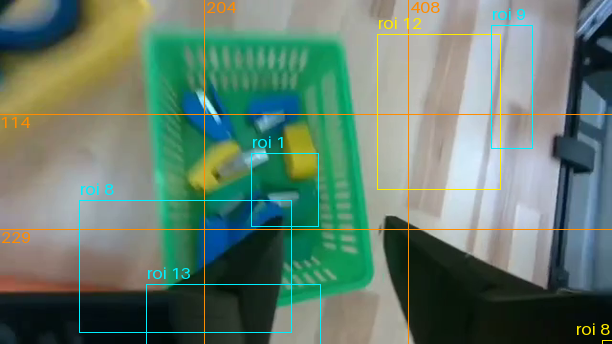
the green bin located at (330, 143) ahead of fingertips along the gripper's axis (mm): 107
